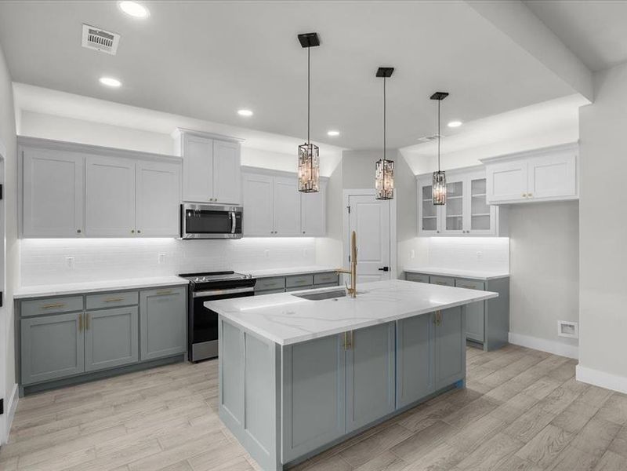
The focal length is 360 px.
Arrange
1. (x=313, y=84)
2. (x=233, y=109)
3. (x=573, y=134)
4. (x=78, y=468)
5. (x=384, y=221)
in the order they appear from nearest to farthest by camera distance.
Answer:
(x=78, y=468)
(x=313, y=84)
(x=233, y=109)
(x=573, y=134)
(x=384, y=221)

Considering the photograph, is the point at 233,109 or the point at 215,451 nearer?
the point at 215,451

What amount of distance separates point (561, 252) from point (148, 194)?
516cm

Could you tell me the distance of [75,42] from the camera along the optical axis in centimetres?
252

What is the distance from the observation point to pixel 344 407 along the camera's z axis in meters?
2.54

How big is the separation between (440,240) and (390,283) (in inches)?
97.2

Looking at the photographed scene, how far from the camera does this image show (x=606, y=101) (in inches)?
134

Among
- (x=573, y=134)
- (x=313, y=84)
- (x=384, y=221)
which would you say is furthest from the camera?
(x=384, y=221)

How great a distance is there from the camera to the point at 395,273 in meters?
5.58

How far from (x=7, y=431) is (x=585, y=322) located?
511cm

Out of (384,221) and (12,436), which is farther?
(384,221)

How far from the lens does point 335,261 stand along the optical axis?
590cm

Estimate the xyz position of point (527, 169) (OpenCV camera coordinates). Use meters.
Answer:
(2.60, -0.80, 4.34)

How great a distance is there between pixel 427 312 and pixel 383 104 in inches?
81.9

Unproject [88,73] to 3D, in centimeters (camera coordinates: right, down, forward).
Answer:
(-182, -131, 297)

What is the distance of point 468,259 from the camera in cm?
552

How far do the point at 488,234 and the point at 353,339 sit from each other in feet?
10.8

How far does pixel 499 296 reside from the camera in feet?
15.7

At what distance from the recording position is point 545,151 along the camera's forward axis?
4.14m

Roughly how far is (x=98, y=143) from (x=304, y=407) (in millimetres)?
3969

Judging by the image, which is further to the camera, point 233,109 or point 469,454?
point 233,109

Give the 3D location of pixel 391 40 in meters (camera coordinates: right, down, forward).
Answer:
(0.53, -1.32, 2.44)

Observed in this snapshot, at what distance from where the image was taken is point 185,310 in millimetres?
4318
